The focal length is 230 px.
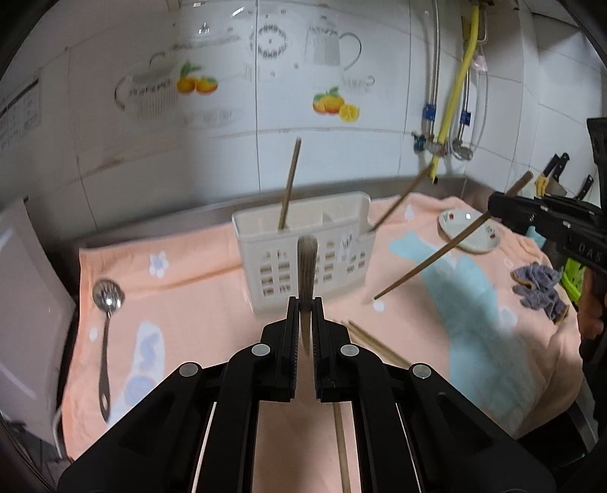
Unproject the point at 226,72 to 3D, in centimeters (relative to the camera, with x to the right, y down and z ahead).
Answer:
(-12.1, -26.5, 27.1)

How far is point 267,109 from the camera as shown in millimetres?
332

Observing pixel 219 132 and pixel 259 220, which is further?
pixel 219 132

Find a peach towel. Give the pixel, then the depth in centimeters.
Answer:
(197, 288), 36.3 centimeters

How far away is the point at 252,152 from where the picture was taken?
1.202 feet

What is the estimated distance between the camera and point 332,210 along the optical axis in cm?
33.9

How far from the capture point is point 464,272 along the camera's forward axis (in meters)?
0.406

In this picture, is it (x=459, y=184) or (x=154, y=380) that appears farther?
(x=459, y=184)

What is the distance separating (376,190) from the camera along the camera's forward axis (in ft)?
1.585

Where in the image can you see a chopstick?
(306, 266)

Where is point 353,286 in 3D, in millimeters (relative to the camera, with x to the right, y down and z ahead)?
(76, 66, 366)

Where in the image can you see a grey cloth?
[541, 290]

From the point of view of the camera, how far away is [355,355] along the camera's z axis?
76 mm

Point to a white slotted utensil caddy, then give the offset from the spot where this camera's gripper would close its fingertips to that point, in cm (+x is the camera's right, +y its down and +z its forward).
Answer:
(276, 248), offset (-3.2, -3.1, 12.9)

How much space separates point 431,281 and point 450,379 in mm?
198

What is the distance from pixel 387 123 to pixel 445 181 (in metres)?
0.277

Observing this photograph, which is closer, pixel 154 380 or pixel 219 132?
pixel 154 380

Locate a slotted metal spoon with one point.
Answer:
[107, 322]

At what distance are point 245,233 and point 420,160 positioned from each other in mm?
476

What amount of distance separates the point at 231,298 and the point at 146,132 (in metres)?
0.303

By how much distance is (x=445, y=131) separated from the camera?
46.6 centimetres

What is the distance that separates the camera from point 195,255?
0.373 m
